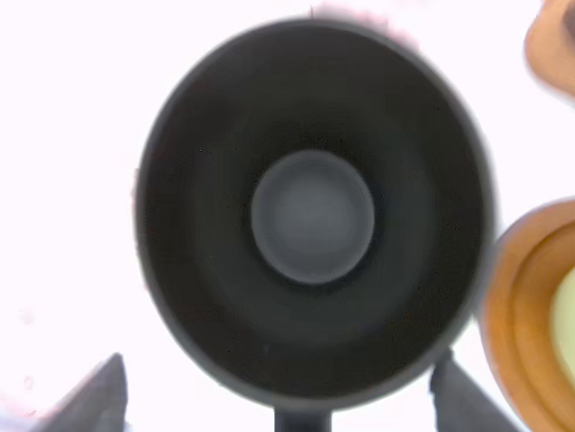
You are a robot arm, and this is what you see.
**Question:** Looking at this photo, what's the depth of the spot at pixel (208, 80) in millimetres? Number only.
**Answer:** 106

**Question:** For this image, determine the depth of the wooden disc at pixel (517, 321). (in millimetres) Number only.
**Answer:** 187

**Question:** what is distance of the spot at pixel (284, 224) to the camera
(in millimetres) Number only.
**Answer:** 197

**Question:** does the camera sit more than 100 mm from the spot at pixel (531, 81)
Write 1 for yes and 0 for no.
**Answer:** 1

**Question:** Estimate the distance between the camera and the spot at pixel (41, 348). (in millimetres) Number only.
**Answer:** 209

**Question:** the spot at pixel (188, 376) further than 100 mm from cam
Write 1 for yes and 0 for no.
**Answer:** 1

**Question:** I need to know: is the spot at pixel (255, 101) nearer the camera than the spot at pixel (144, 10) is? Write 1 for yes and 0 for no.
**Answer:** 1

